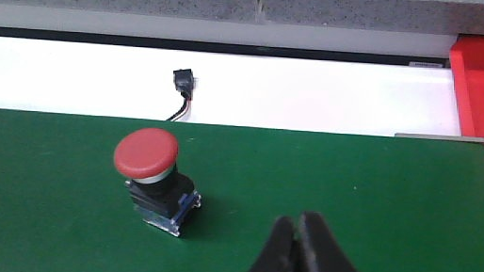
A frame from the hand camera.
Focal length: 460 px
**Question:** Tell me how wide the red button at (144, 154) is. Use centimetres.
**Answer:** About 3.7cm across.

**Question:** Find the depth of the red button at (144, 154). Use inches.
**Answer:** The red button at (144, 154) sits about 11.0in away.

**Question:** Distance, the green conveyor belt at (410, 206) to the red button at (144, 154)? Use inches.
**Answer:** Roughly 7.4in.

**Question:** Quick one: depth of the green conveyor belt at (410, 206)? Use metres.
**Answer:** The camera is 0.339m from the green conveyor belt at (410, 206).

